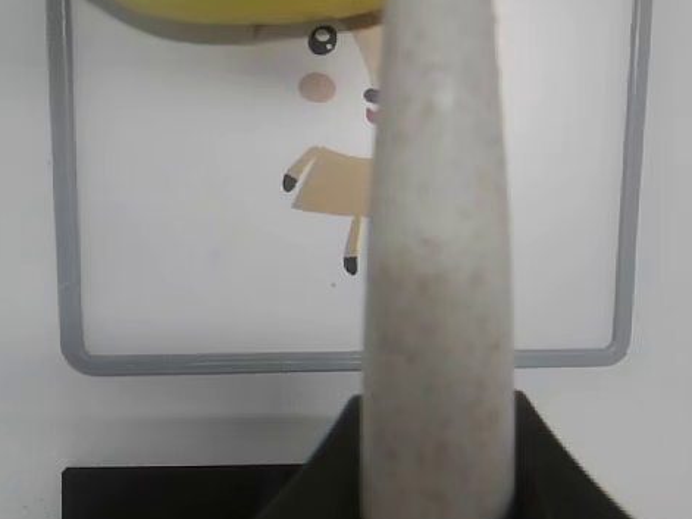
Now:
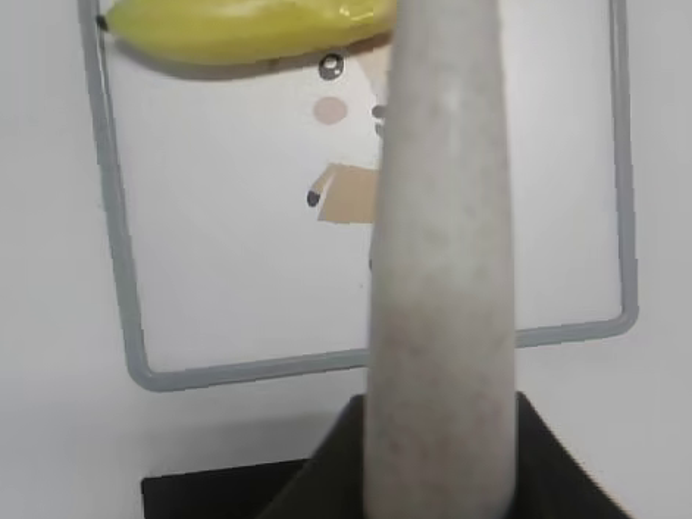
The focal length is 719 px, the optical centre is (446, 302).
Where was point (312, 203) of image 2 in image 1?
[287, 188]
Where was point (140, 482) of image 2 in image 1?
[61, 472]
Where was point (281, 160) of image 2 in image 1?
[257, 137]
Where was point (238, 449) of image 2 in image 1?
[177, 446]
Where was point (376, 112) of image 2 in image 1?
[369, 96]
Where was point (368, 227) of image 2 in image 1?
[349, 220]
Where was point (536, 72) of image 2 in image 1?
[547, 74]
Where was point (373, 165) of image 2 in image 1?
[362, 153]
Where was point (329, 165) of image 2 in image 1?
[311, 148]
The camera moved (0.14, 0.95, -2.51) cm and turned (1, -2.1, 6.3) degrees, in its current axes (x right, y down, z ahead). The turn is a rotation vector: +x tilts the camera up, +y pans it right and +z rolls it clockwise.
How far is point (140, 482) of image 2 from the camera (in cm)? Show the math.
Same point in image 1: (61, 472)
Lens distortion: small
Without the rotation = (61, 472) rotated by (-1, 2.1, -6.3) degrees = (114, 521)
Parallax in y = 521 - 482 = 39 px
Pixels from centre = 521 - 302 = 219 px
Depth = (focal length * move down - pixels from centre * move ahead) / parallax = (719 * 0.95 - 219 * (-2.51)) / 39 = (683.05 - (-549.69)) / 39 = 1232.74 / 39 = 31.6 cm
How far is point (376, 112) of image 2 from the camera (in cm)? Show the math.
Same point in image 1: (369, 96)
Lens distortion: small
Without the rotation = (369, 96) rotated by (-1, 2.1, -6.3) degrees = (375, 118)
Parallax in y = 118 - 112 = 6 px, too small to triangulate
Estimated depth: about 30.2 cm
